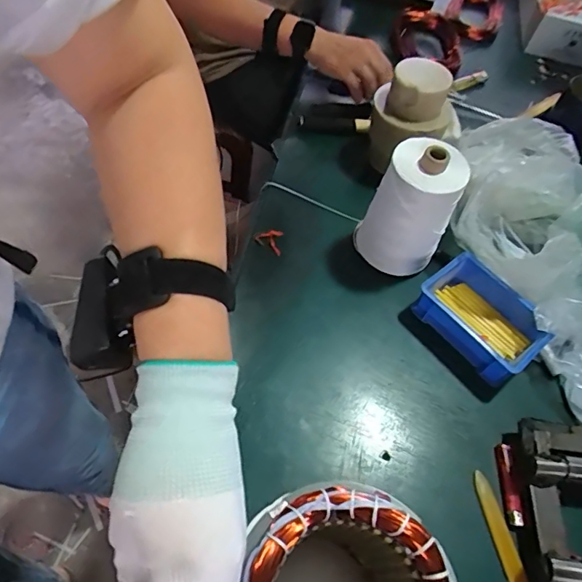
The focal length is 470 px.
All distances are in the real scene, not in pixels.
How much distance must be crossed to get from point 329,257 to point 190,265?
0.384 metres

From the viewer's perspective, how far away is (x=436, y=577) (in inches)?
11.64

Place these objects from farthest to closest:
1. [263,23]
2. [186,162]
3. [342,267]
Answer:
[263,23]
[342,267]
[186,162]

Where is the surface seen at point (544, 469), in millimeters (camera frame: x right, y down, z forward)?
(252, 178, 468)

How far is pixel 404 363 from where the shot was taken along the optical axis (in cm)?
56.6

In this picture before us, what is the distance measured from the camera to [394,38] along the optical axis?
0.926 m

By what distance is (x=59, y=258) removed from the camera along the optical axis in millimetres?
1545

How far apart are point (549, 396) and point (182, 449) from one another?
0.495m

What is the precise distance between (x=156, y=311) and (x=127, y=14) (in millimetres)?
160

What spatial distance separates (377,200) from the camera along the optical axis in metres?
0.595

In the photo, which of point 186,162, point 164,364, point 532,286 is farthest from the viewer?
point 532,286

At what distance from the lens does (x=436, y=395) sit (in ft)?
1.804

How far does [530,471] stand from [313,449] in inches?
8.62

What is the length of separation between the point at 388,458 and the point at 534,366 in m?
0.223

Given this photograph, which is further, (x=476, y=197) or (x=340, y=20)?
(x=340, y=20)

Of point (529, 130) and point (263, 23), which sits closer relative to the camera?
point (529, 130)

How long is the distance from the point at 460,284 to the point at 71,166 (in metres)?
1.519

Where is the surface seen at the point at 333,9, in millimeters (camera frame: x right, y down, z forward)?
(99, -657, 1101)

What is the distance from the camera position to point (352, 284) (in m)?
0.618

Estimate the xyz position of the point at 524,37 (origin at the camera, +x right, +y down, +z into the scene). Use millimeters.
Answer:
(427, -464, 863)

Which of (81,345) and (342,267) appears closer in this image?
(81,345)

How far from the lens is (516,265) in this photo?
556 mm

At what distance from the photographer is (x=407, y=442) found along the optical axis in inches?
20.55
